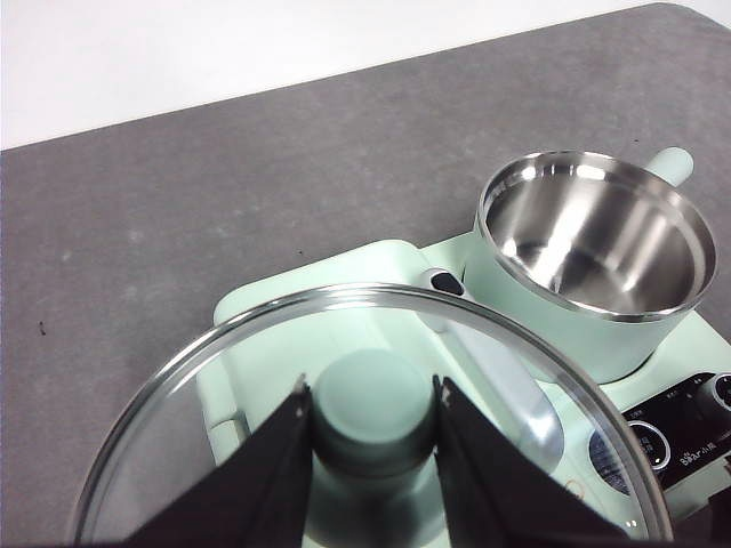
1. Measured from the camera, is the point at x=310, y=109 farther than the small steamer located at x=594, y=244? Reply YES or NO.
YES
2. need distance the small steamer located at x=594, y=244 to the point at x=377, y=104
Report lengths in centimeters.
37.1 cm
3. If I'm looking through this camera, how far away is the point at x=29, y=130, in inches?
23.3 in
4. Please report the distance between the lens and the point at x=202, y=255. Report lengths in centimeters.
50.9 cm
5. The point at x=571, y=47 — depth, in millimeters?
808 mm
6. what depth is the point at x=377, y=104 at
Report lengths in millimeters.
687 mm
